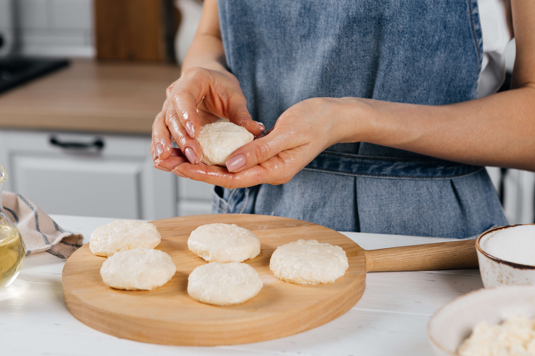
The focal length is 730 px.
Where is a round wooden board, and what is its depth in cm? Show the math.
Pixel: (207, 318)
Opposite edges: (66, 301), (364, 278)
Apparent size = √((364 − 66)² + (301 − 278)²) = 299 px
Physical size ≈ 28.5 cm
Depth = focal length × physical size ÷ apparent size = 730 × 28.5 ÷ 299 = 69.6 cm
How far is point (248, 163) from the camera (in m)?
0.797
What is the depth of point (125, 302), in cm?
69.3
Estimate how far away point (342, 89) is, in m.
0.976
